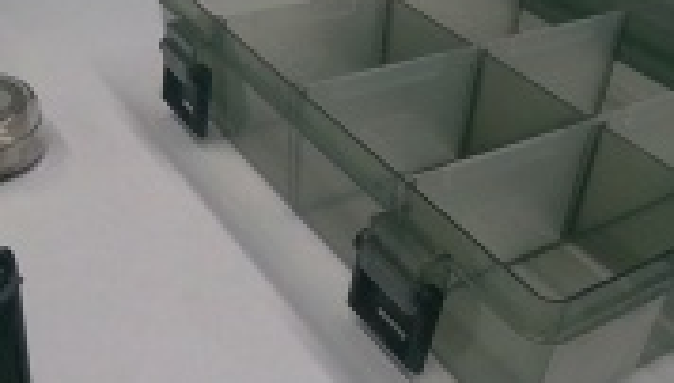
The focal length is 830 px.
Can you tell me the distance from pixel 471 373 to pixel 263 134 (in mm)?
99

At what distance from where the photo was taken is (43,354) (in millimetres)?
194

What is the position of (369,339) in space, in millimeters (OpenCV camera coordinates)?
(8, 37, 204)

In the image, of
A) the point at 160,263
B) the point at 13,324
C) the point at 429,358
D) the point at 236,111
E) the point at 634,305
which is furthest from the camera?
the point at 236,111

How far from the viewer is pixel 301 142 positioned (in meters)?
0.224

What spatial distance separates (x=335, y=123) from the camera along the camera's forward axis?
20.5 cm

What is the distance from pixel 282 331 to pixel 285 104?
0.202ft

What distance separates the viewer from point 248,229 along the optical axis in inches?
9.37

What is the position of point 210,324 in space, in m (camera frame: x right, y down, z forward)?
(-0.032, 0.033, 0.205)

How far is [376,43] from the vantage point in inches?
11.32

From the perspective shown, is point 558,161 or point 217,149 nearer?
point 558,161

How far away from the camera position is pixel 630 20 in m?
0.276

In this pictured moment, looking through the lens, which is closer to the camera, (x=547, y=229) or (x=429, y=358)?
(x=429, y=358)

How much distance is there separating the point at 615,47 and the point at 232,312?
163 millimetres

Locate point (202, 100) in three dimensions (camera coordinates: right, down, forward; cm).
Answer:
(-4.2, -2.9, 26.3)

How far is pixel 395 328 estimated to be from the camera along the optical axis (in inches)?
7.48

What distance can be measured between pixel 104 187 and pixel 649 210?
156 millimetres

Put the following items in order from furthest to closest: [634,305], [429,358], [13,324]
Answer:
[429,358]
[634,305]
[13,324]

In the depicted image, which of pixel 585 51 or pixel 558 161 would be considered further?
pixel 585 51

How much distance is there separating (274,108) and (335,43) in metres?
0.057

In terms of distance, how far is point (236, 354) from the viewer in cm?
19.8

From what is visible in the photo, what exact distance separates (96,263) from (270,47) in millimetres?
91

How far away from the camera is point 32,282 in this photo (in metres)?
0.214
